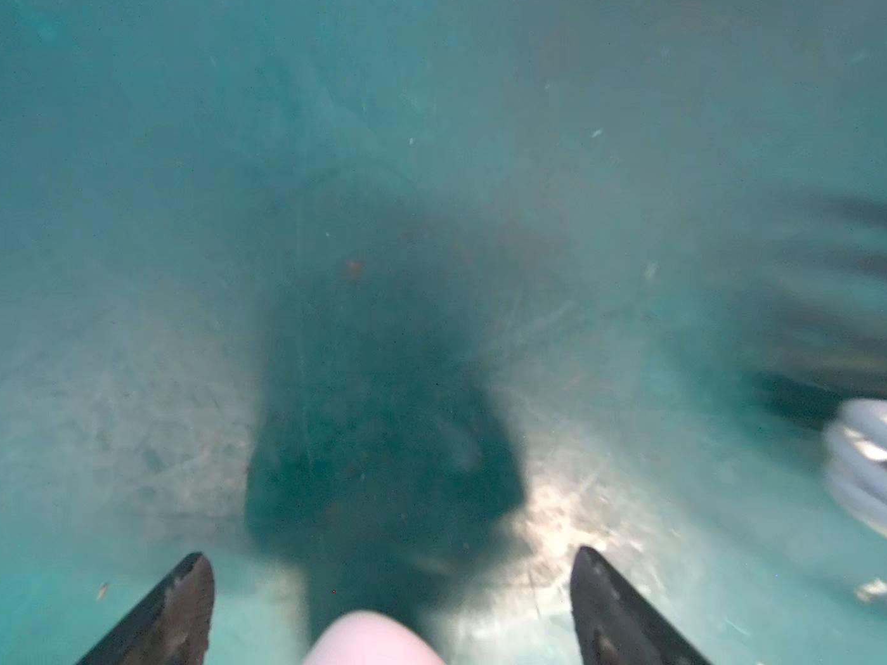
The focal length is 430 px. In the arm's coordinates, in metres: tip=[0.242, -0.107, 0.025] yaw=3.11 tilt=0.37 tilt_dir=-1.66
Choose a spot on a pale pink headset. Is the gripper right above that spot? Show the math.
Pale pink headset: at (373, 638)
Spot straight below the gripper: (387, 520)
Offset right in the image ≈ -0.004 m
Offset up in the image ≈ -0.029 m
Image right, in the arm's axes = (cos(yaw), sin(yaw)) = (cos(3.11), sin(3.11)) = (-1.000, 0.032)
Image up, in the arm's axes = (-sin(yaw), cos(yaw)) = (-0.032, -1.000)
Move = offset right · image right + offset up · image up = -0.004 · (-1.000, 0.032) + (-0.029) · (-0.032, -1.000) = (0.005, 0.029) m
Target = tip + move = (0.242, -0.107) + (0.005, 0.029) = (0.247, -0.078) m
Length of the move = √(0.005² + 0.029²) = 0.029 m
Lined up (within 0.02 m)? 0.029 ≥ 0.02, so no
